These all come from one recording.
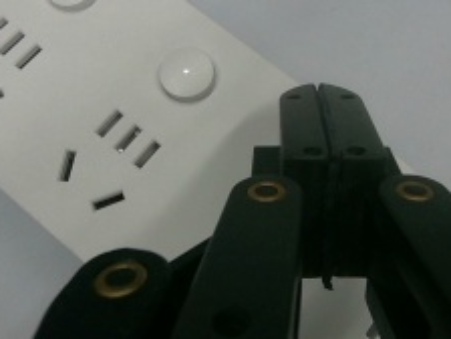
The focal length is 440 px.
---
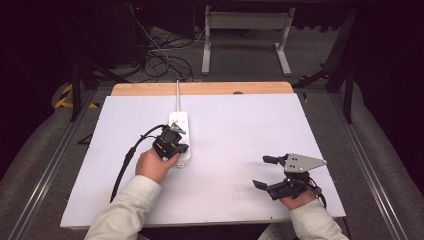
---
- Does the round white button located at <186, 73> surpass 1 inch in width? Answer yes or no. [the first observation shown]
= No
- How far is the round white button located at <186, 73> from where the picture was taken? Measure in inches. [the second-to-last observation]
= 4.5
